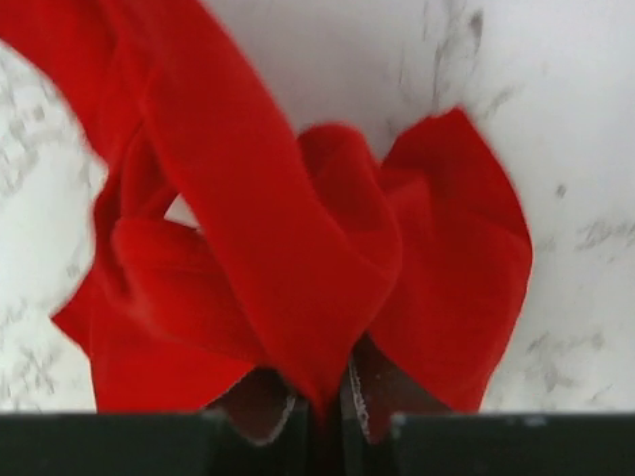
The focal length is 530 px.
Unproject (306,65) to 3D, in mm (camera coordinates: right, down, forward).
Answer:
(-6, -94, 291)

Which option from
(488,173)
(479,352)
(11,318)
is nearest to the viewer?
(479,352)

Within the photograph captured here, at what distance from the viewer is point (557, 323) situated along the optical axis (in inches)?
10.29

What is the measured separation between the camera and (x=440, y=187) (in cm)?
26.8

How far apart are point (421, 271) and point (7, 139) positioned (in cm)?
26.5

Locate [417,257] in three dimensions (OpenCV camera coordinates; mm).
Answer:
(49, 10, 255)

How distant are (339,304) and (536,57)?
0.661 feet

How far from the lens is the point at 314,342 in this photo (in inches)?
4.55

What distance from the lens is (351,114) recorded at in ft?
0.935

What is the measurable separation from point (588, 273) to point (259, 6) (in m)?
0.227

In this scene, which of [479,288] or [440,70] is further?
[440,70]

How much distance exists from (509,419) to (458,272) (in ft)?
0.749

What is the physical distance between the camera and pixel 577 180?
260 millimetres

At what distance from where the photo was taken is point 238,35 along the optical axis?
0.300 m

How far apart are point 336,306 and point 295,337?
0.066 feet

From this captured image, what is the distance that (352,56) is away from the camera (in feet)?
0.937

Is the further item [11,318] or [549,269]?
[11,318]

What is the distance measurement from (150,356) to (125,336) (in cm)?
1.9

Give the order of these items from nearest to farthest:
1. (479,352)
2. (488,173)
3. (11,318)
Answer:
(479,352), (488,173), (11,318)

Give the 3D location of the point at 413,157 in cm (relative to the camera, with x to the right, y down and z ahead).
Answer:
(5.0, -4.1, 27.2)

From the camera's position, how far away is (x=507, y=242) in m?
0.256

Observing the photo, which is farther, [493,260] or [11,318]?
[11,318]

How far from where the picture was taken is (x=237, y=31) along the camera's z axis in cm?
30.0
